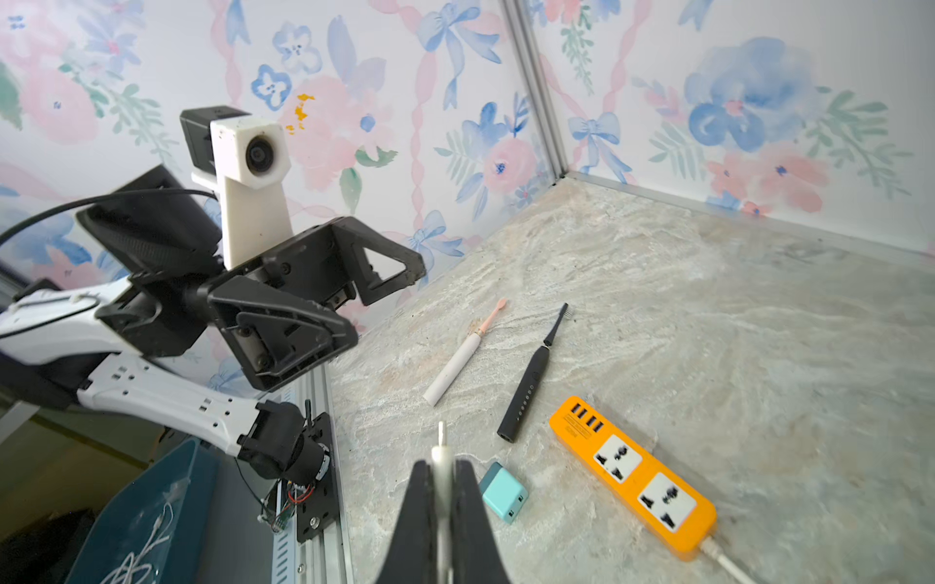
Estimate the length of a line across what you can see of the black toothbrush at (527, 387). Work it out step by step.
True size ~ 22.3 cm
Edges: (504, 439), (565, 303)
Size in pixels = sqrt((565 - 504)**2 + (439 - 303)**2) = 149 px
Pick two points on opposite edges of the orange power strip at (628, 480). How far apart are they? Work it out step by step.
True size ~ 5.0 cm
Edges: (615, 494), (652, 456)
Size in pixels = sqrt((652 - 615)**2 + (494 - 456)**2) = 53 px
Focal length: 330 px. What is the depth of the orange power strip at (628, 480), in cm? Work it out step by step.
Distance from the camera = focal length * true size / size in pixels = 330 * 5.0 / 53 = 31.1 cm
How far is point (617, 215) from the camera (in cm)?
62.1
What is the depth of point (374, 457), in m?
0.52
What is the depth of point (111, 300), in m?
0.28
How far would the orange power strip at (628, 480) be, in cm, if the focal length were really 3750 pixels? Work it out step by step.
Distance from the camera = focal length * true size / size in pixels = 3750 * 5.0 / 53 = 353.8 cm
